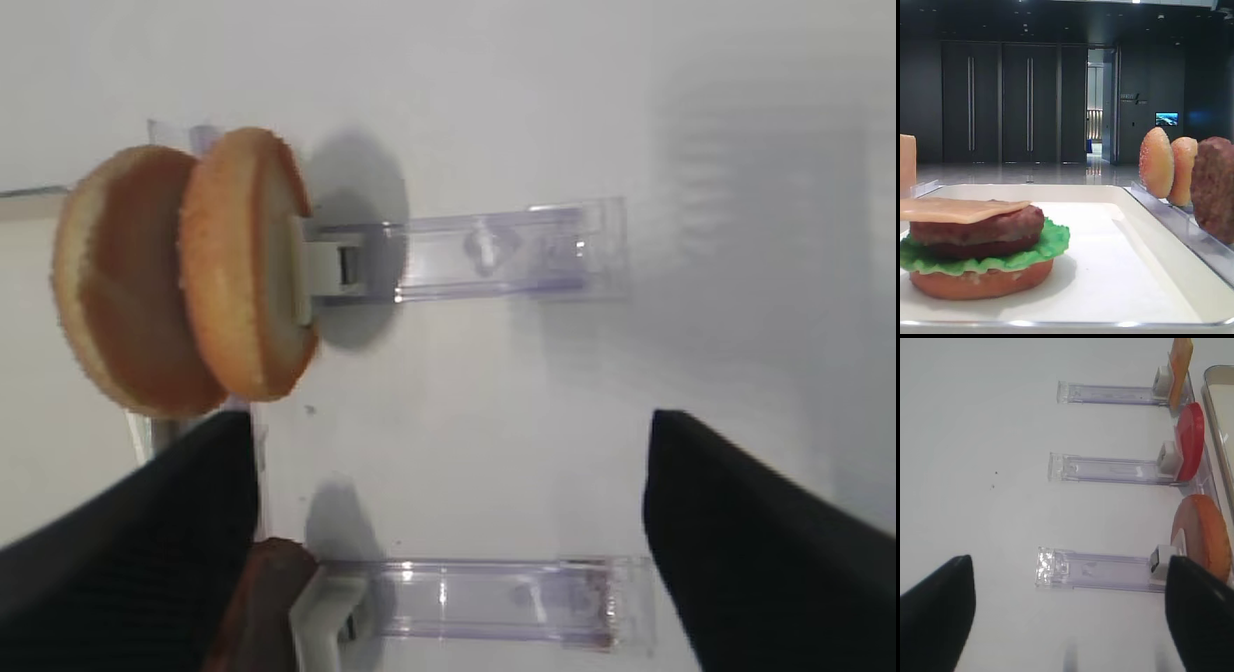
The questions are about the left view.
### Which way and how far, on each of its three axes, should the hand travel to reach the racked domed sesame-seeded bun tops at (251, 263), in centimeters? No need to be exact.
Seen from the gripper's frame, the fingertips reach the racked domed sesame-seeded bun tops at (251, 263) by moving 6 cm left, 1 cm up and 8 cm forward.

